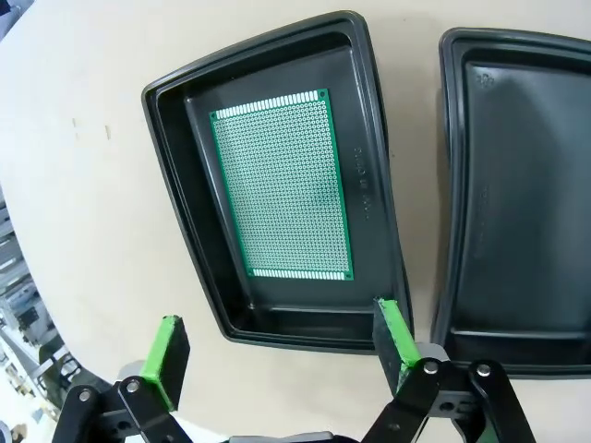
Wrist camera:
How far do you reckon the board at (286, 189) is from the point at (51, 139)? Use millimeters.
The Euclidean distance from the board at (286, 189) to the point at (51, 139) measures 282 mm.
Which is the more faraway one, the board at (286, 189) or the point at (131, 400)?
Of the board at (286, 189) and the point at (131, 400), the one farther from the camera is the board at (286, 189).
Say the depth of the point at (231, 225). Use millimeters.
The point at (231, 225) is at a depth of 229 mm.
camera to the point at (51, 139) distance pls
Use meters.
The point at (51, 139) sits 0.285 m from the camera.
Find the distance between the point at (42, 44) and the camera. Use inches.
In this image, the depth of the point at (42, 44) is roughly 9.4 in.
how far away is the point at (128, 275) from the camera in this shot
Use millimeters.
In camera coordinates, the point at (128, 275) has a depth of 311 mm.
